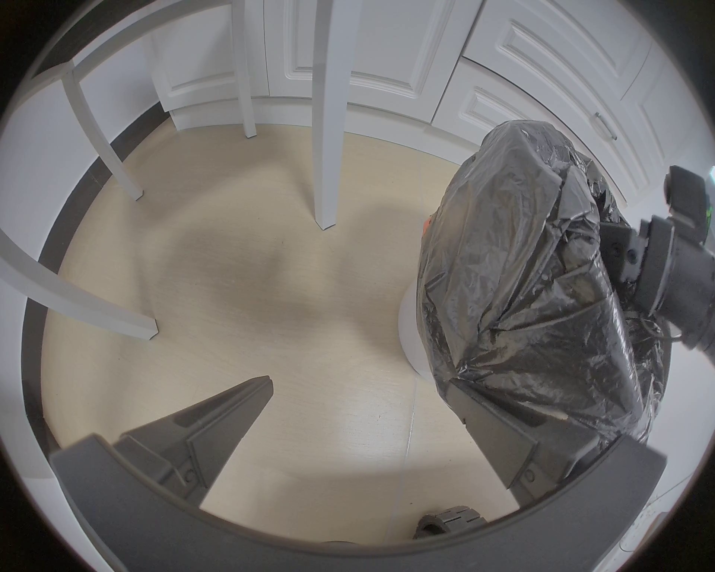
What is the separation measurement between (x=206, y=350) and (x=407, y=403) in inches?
11.02

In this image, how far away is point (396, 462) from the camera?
0.20 m

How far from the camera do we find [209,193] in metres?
0.30

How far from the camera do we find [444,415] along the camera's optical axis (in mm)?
229

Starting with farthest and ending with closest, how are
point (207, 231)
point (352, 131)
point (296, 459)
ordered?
point (352, 131) > point (207, 231) > point (296, 459)

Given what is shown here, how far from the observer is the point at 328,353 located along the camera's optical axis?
9.40 inches

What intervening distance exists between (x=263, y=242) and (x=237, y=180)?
0.568 feet

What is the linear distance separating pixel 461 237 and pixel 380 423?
24.2 centimetres

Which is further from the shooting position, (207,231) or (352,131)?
(352,131)

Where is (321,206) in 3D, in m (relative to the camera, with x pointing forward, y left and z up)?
(0.256, 0.049, 0.112)

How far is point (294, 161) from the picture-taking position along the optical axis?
35.2 centimetres

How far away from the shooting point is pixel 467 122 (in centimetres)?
33.2

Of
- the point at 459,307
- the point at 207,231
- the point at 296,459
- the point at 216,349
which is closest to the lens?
the point at 459,307

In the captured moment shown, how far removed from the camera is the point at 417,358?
232 millimetres

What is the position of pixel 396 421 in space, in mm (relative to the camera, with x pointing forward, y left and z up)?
(219, -52, -177)

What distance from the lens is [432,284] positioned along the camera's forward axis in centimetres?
9.5

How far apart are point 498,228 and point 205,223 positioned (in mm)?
393

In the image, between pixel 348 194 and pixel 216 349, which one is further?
pixel 348 194

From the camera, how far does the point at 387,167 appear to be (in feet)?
1.26

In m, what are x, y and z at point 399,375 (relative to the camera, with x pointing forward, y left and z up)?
(0.241, -0.056, -0.118)

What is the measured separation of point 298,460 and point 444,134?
701 millimetres

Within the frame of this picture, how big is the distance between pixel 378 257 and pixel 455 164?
41.9 cm
